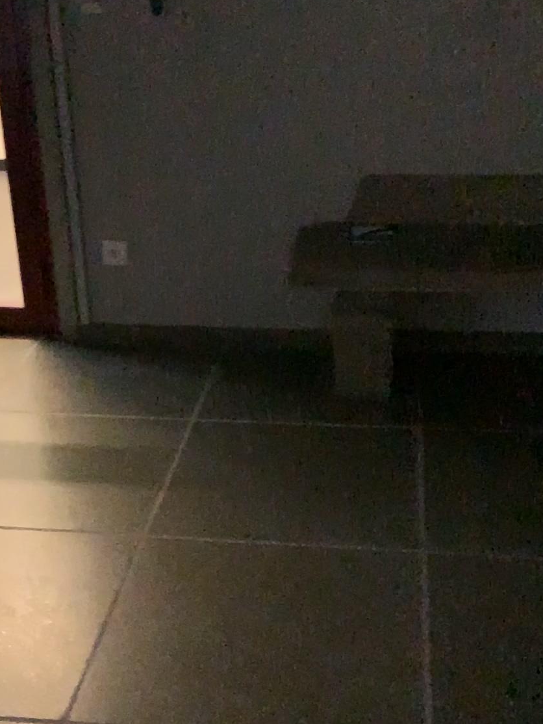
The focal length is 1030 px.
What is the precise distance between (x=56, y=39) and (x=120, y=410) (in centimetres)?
123

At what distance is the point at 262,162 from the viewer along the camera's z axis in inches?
137

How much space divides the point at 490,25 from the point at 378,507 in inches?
61.4

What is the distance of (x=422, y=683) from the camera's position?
79.7 inches

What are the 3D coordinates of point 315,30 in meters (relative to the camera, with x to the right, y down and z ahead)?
(0.13, -1.03, 3.30)

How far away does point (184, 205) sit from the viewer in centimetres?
357

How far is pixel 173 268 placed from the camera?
3.66m

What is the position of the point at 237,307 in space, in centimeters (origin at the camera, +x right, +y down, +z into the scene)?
(-12, -19, 369)

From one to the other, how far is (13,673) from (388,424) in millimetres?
1427

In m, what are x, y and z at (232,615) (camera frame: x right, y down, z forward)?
(-0.09, 0.56, 2.25)

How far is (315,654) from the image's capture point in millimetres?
2117

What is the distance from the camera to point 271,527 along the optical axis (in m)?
2.57

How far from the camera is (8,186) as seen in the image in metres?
3.66

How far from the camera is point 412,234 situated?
323 cm

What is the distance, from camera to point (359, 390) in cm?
325
